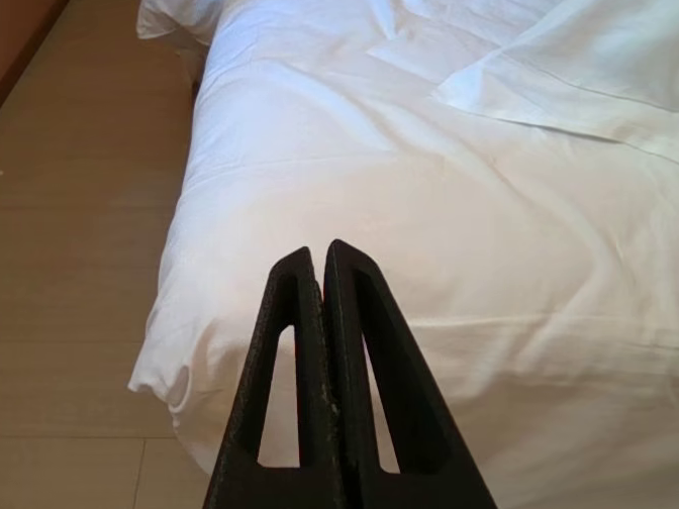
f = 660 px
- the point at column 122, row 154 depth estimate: 157.8 centimetres
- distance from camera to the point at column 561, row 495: 50.0 centimetres
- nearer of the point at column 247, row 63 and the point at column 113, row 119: The point at column 247, row 63
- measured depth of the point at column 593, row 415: 45.5 centimetres
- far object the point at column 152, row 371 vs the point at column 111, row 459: The point at column 111, row 459
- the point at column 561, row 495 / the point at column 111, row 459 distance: 69.0 centimetres
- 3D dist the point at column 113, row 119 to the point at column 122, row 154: 18.0 centimetres
